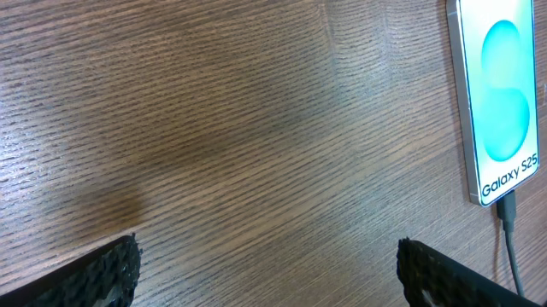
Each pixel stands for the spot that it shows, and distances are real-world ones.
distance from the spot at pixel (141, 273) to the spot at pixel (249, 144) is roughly 2.8in
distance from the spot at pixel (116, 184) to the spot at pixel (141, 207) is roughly 0.5in
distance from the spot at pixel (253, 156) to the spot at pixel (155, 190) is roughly 1.7in
